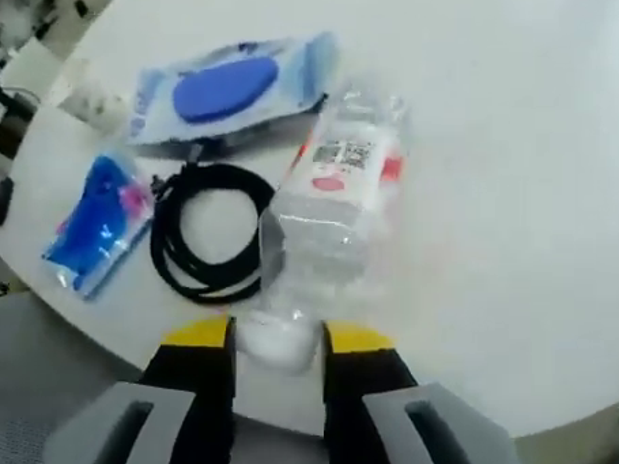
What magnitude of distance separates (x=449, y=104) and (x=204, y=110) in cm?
21.1

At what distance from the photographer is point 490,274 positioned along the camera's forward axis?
0.164m

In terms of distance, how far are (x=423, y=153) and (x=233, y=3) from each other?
1.088ft

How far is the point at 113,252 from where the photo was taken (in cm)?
22.2

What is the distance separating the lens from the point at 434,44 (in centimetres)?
21.3

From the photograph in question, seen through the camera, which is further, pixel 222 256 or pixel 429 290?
pixel 222 256

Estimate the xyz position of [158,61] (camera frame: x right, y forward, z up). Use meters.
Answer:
(-0.196, 0.293, 0.221)

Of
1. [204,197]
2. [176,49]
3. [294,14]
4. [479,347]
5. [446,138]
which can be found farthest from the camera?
[176,49]

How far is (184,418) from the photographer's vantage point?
53 millimetres

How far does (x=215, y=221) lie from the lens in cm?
21.4

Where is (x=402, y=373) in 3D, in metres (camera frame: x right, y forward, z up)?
(0.028, 0.075, -0.042)

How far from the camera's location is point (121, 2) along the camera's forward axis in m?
0.441

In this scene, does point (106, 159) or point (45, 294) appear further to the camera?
point (45, 294)

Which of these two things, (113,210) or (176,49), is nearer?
(113,210)

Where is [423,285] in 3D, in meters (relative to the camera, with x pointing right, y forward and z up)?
(0.073, 0.173, -0.035)

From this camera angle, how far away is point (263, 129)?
221mm

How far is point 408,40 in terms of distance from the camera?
0.719 feet

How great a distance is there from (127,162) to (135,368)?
208mm

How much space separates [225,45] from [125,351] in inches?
13.18

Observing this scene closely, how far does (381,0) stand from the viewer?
24.0cm

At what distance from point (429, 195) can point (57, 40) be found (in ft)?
17.426

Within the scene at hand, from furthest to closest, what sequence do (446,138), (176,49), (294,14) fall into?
(176,49) > (294,14) > (446,138)

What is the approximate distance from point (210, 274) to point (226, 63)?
20.9 centimetres
